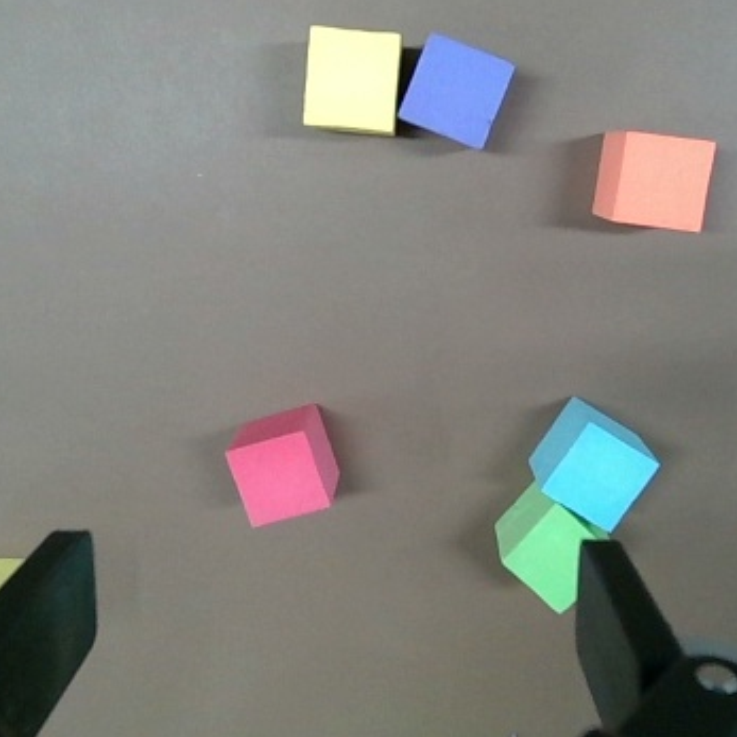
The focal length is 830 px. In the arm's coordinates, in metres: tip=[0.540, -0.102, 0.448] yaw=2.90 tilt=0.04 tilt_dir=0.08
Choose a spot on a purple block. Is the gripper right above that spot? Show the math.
Purple block: at (459, 81)
Spot straight below the gripper: (397, 292)
Error right in the image ≈ 0.046 m
Error up in the image ≈ 0.145 m
Image right, in the arm's axes = (cos(yaw), sin(yaw)) = (cos(2.90), sin(2.90)) = (-0.971, 0.239)
Image up, in the arm's axes = (-sin(yaw), cos(yaw)) = (-0.239, -0.971)
Move = error right × image right + error up × image up = 0.046 × (-0.971, 0.239) + 0.145 × (-0.239, -0.971) = (-0.079, -0.130) m
New position = tip + move = (0.540, -0.102) + (-0.079, -0.130) = (0.461, -0.232) m
Distance to move = √((-0.079)² + (-0.130)²) = 0.152 m
Lined up (within 0.02 m)? 0.152 ≥ 0.02, so no
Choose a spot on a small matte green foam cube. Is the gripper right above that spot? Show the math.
Small matte green foam cube: at (540, 536)
Spot straight below the gripper: (397, 292)
Error right in the image ≈ 0.098 m
Error up in the image ≈ -0.166 m
Image right, in the arm's axes = (cos(yaw), sin(yaw)) = (cos(2.90), sin(2.90)) = (-0.971, 0.239)
Image up, in the arm's axes = (-sin(yaw), cos(yaw)) = (-0.239, -0.971)
Move = error right × image right + error up × image up = 0.098 × (-0.971, 0.239) + (-0.166) × (-0.239, -0.971) = (-0.055, 0.185) m
New position = tip + move = (0.540, -0.102) + (-0.055, 0.185) = (0.485, 0.083) m
Distance to move = √((-0.055)² + 0.185²) = 0.193 m
Lined up (within 0.02 m)? 0.193 ≥ 0.02, so no
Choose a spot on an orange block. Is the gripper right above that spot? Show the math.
Orange block: at (653, 175)
Spot straight below the gripper: (397, 292)
Error right in the image ≈ 0.171 m
Error up in the image ≈ 0.082 m
Image right, in the arm's axes = (cos(yaw), sin(yaw)) = (cos(2.90), sin(2.90)) = (-0.971, 0.239)
Image up, in the arm's axes = (-sin(yaw), cos(yaw)) = (-0.239, -0.971)
Move = error right × image right + error up × image up = 0.171 × (-0.971, 0.239) + 0.082 × (-0.239, -0.971) = (-0.186, -0.039) m
New position = tip + move = (0.540, -0.102) + (-0.186, -0.039) = (0.354, -0.141) m
Distance to move = √((-0.186)² + (-0.039)²) = 0.190 m
Lined up (within 0.02 m)? 0.190 ≥ 0.02, so no
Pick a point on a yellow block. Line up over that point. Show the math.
Yellow block: at (351, 64)
Spot straight below the gripper: (397, 292)
Error right in the image ≈ -0.024 m
Error up in the image ≈ 0.158 m
Image right, in the arm's axes = (cos(yaw), sin(yaw)) = (cos(2.90), sin(2.90)) = (-0.971, 0.239)
Image up, in the arm's axes = (-sin(yaw), cos(yaw)) = (-0.239, -0.971)
Move = error right × image right + error up × image up = -0.024 × (-0.971, 0.239) + 0.158 × (-0.239, -0.971) = (-0.014, -0.159) m
New position = tip + move = (0.540, -0.102) + (-0.014, -0.159) = (0.526, -0.261) m
Distance to move = √((-0.014)² + (-0.159)²) = 0.160 m
Already lined up (within 0.02 m)? 0.160 ≥ 0.02, so no
